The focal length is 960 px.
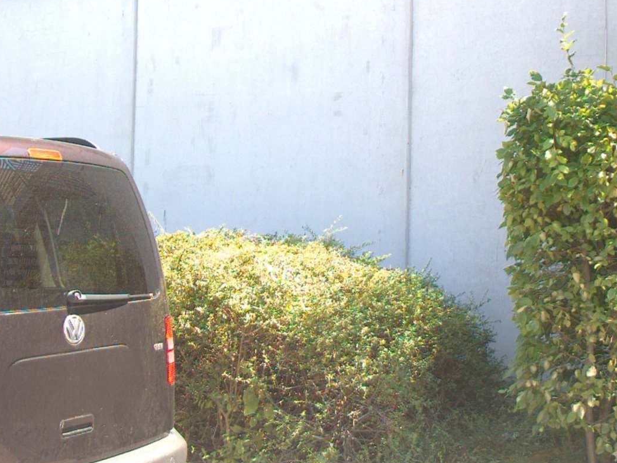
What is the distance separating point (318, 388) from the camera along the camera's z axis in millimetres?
5368

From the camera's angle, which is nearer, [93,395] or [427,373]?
[93,395]

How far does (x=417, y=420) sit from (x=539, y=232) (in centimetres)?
110

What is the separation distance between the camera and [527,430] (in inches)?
222

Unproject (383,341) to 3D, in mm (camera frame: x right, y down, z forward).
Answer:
(394, 549, 5019)

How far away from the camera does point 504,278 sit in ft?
23.2

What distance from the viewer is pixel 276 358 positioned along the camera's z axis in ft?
17.6

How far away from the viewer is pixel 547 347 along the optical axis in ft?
15.2

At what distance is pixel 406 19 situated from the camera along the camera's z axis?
24.6 ft

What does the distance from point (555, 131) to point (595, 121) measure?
20 cm

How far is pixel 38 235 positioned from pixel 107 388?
31.4 inches

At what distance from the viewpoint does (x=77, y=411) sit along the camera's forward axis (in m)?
3.76

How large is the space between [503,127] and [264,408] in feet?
10.1

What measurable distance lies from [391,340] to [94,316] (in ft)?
5.90

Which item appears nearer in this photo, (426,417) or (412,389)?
(412,389)

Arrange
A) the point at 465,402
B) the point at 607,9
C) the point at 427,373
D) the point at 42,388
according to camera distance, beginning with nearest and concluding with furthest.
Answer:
1. the point at 42,388
2. the point at 427,373
3. the point at 465,402
4. the point at 607,9

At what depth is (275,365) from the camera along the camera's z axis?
5104 mm

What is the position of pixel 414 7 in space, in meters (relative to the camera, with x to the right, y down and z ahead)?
(0.83, -1.66, 7.43)

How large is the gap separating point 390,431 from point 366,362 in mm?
354

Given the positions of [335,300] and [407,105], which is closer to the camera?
[335,300]

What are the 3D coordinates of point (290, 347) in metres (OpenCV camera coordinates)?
(-0.10, 0.59, 5.12)

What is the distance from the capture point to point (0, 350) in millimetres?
3489

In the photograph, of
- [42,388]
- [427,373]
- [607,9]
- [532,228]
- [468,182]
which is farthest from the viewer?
[468,182]
